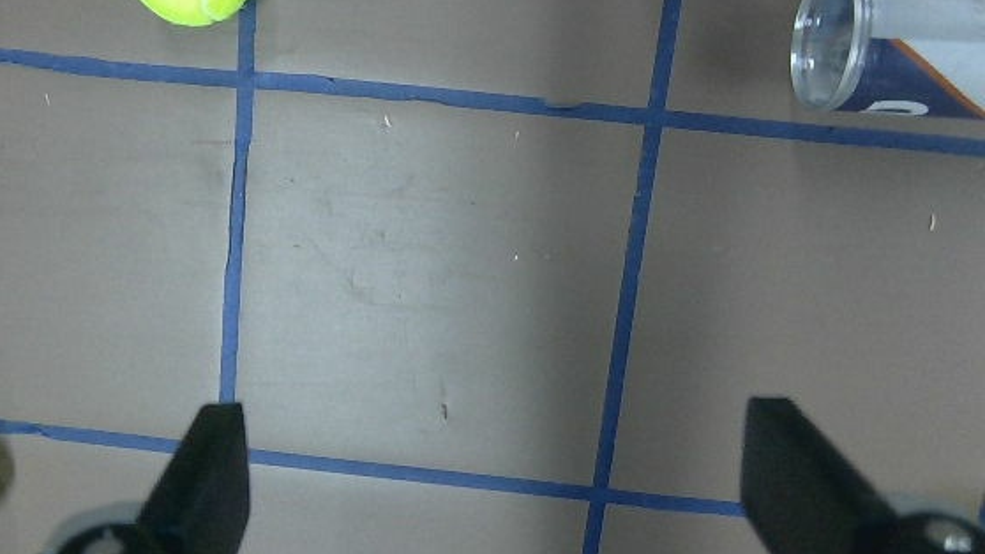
Prompt: How far are you from the tennis ball bucket at (897,64)? Measure from the fingertips. [cm]
Response: ~33.2 cm

